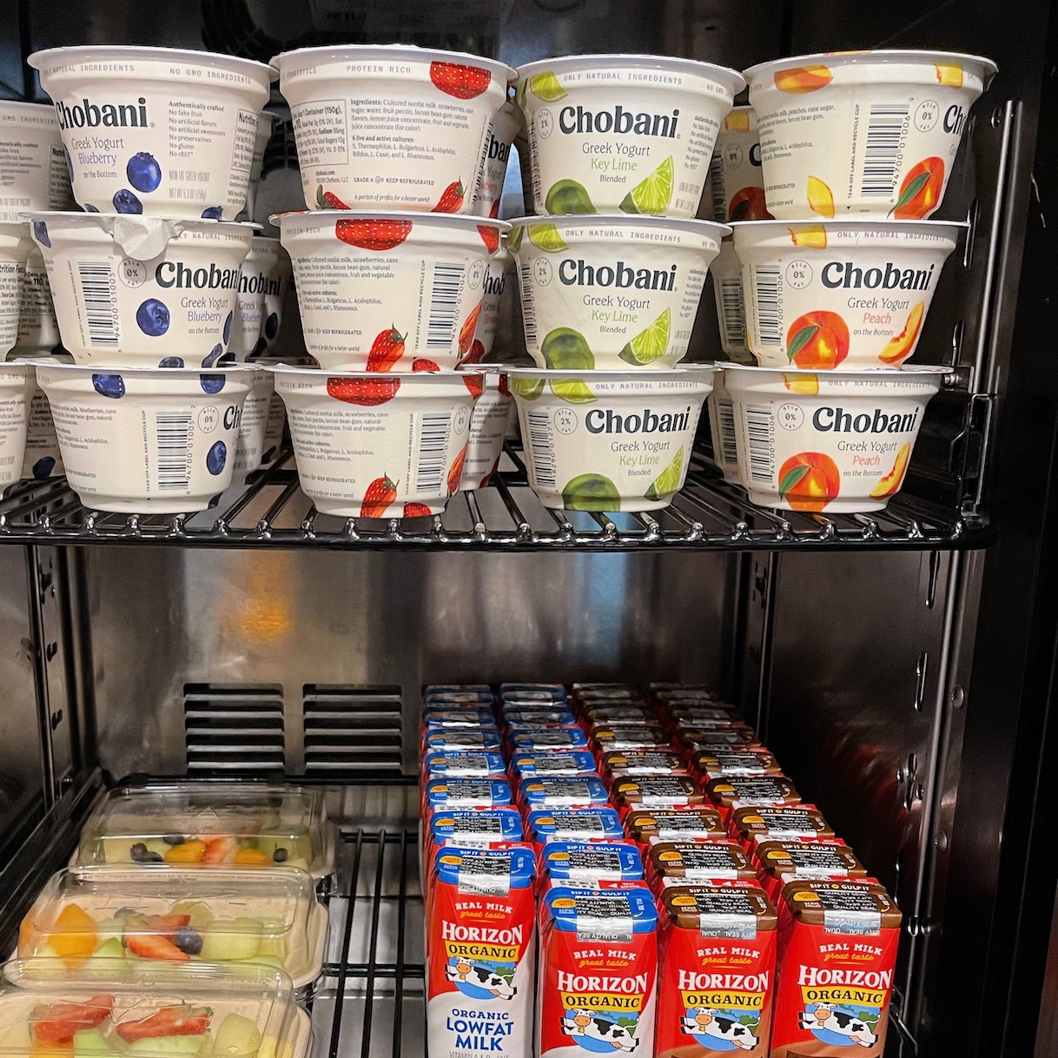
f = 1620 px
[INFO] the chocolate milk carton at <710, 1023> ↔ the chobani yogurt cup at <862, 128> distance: 0.37 m
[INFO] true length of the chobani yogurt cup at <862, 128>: 0.09 m
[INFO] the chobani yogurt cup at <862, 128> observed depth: 0.64 m
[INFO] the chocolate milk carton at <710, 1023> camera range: 0.69 m
